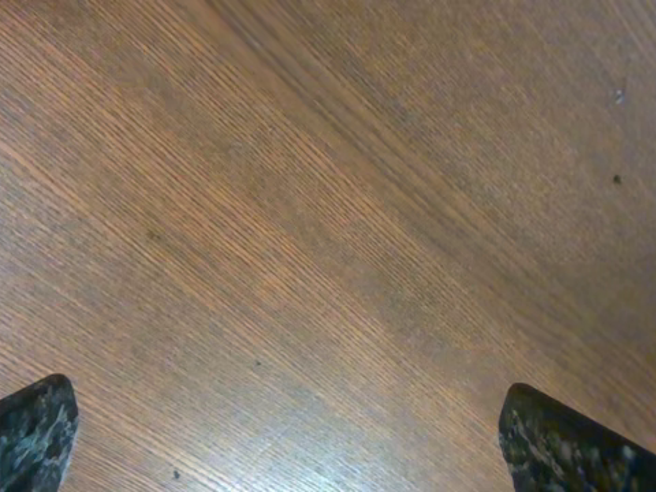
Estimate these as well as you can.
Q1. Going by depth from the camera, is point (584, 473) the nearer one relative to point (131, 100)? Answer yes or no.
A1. yes

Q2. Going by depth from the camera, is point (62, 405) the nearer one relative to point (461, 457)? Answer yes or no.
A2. yes

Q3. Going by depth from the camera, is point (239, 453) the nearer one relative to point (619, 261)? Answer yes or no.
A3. yes

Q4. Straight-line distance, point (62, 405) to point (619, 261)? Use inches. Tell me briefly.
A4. Best guess: 12.2 inches.

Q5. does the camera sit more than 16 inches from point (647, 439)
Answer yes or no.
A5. no

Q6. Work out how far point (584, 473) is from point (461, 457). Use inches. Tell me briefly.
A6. 8.4 inches

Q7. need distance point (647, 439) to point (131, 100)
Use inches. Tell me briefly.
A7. About 14.8 inches.

